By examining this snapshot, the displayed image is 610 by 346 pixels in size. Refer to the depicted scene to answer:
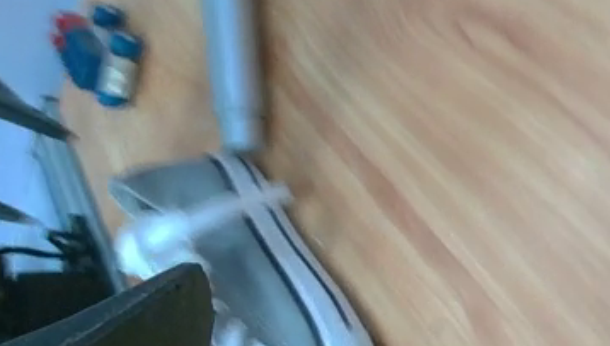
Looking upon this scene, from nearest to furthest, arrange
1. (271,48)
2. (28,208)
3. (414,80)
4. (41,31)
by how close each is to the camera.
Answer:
(414,80)
(271,48)
(41,31)
(28,208)

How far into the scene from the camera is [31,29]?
874mm

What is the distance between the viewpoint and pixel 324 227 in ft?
1.342

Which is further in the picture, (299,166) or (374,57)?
(299,166)

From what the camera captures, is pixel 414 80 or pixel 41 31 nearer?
pixel 414 80

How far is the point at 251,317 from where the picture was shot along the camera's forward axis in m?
0.392

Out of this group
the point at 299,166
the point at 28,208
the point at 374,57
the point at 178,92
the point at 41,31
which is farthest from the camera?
the point at 28,208

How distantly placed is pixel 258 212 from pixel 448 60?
15.7cm

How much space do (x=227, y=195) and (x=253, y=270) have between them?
51 mm

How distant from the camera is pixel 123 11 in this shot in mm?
724

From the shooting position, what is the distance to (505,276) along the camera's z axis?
290 millimetres

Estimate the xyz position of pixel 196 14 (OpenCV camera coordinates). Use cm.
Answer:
(-7.7, -11.8, 57.9)

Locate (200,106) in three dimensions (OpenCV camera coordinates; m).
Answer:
(-0.073, -0.048, 0.562)

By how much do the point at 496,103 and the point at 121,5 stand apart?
0.511 meters

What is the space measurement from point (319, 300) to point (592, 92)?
0.179m

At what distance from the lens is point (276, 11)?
47.0cm

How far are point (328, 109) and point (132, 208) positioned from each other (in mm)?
138

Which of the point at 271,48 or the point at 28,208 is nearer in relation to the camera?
the point at 271,48

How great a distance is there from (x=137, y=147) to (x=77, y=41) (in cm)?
10.2

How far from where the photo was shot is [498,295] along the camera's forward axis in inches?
11.52

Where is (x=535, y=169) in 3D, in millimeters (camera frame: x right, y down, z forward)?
(91, -2, 280)

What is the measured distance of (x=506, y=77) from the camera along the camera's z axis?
29.6cm

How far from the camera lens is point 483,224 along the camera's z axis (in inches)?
11.94
